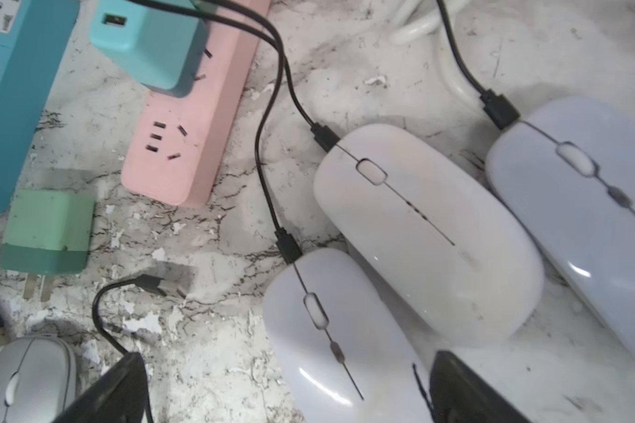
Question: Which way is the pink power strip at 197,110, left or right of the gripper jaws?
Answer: left

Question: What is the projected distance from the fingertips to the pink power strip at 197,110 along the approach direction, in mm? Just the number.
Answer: 103

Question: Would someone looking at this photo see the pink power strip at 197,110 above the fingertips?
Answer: yes

